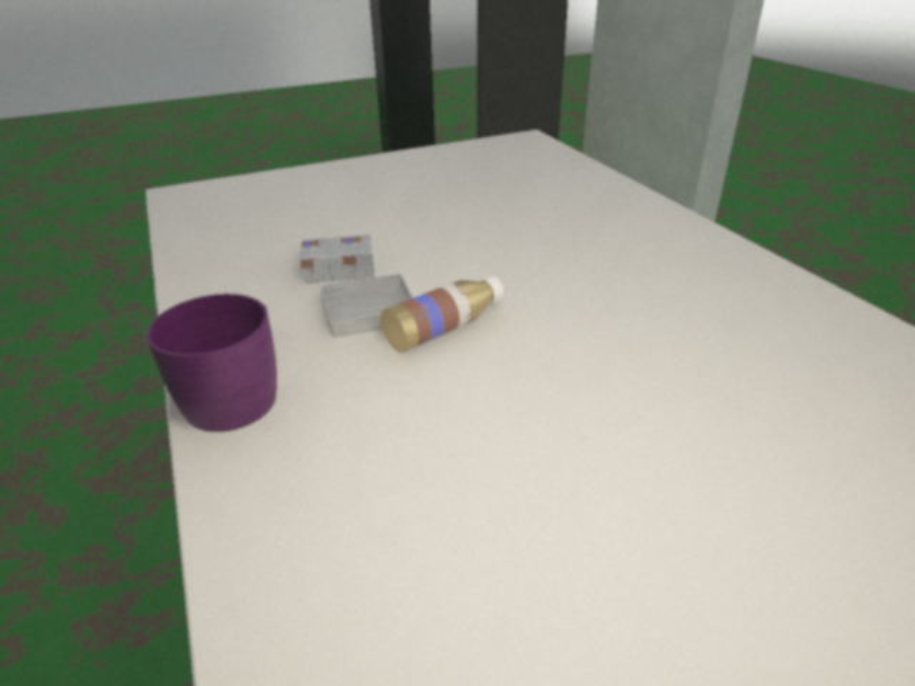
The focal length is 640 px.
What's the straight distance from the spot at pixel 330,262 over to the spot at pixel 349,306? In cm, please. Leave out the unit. 7.7
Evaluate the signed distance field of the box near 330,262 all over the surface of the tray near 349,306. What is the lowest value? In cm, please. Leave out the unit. 3.6
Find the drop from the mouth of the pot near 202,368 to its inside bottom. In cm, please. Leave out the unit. 8.7
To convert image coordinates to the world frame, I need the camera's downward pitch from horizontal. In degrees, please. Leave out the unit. 35
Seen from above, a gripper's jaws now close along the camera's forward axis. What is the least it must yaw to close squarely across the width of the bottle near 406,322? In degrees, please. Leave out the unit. 38
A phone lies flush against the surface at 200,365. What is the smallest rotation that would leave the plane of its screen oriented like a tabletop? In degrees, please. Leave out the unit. 90
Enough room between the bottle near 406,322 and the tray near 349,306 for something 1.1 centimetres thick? no
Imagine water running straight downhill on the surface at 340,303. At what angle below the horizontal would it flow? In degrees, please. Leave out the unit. 2
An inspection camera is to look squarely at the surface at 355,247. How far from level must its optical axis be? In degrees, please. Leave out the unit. 89
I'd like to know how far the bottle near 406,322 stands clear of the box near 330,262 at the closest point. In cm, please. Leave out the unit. 12.9
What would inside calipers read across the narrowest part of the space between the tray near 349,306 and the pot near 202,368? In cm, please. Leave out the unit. 9.0
